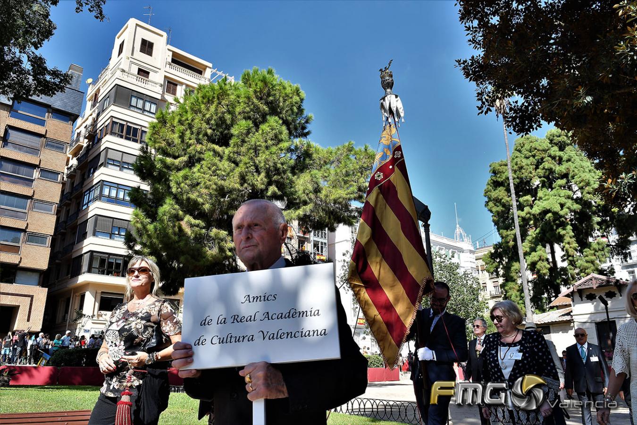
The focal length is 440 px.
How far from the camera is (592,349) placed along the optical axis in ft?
28.5

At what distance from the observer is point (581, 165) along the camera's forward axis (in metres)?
26.0

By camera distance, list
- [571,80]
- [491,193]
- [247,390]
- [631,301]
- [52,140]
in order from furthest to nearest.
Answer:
[52,140]
[491,193]
[571,80]
[631,301]
[247,390]

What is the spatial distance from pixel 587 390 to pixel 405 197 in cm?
650

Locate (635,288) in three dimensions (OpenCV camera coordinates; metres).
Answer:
(2.88, 0.69, 3.96)

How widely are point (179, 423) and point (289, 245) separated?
555 centimetres

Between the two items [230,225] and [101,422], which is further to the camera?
[230,225]

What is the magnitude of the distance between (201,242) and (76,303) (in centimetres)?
2367

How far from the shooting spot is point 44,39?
11.4 metres

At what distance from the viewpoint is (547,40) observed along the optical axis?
7.50 meters

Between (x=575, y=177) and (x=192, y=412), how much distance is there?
2540cm

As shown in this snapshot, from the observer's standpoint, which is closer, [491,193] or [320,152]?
[320,152]

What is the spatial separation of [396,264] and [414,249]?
27cm

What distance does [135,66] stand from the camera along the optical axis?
36312 millimetres

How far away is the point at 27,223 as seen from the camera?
3306cm

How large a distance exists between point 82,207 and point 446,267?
1155 inches

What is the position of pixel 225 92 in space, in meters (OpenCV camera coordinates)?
(-3.61, -4.65, 16.89)

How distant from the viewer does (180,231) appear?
1477 cm

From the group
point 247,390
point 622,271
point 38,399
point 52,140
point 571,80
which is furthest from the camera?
point 622,271

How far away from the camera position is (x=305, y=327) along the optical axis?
1683 millimetres

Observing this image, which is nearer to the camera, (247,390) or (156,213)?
(247,390)

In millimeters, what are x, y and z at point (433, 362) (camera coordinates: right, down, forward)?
(1400, 1818, 5297)

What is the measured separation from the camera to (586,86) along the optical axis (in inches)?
243
